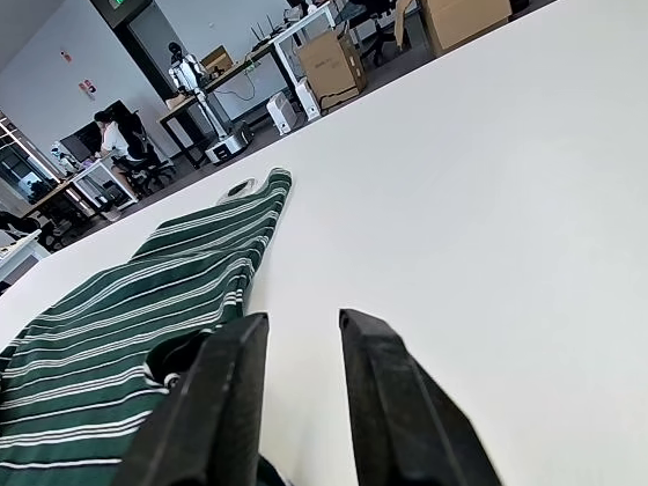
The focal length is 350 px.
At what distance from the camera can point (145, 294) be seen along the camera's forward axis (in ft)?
1.006

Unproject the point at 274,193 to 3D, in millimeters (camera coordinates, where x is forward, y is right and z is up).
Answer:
(334, -46, 45)

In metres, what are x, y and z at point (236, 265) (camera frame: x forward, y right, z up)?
(0.252, -0.063, -0.017)

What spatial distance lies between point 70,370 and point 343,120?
345 millimetres

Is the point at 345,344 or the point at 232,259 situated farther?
the point at 232,259

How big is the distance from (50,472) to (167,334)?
0.100 m

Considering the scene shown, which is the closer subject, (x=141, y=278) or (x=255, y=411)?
(x=255, y=411)

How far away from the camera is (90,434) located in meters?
0.194

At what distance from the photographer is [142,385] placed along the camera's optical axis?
0.202 metres

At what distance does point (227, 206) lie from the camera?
364 millimetres

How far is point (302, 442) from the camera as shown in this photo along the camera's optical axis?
12.6 cm

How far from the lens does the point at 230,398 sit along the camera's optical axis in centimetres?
5.9

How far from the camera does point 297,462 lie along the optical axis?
120 millimetres

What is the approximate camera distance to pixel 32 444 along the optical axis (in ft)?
0.711

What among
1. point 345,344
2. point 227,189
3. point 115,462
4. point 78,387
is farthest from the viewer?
point 227,189

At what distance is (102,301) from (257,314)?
33.1 centimetres

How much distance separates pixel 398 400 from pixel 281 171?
0.319 meters

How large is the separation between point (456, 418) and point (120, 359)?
0.254m

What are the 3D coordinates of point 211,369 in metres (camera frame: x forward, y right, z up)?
(0.064, -0.021, -0.024)

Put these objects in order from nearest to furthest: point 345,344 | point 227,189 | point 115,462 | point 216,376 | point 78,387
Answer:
point 216,376 < point 345,344 < point 115,462 < point 78,387 < point 227,189

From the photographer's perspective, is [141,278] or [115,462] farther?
[141,278]

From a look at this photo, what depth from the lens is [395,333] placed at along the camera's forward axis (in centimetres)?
7.6
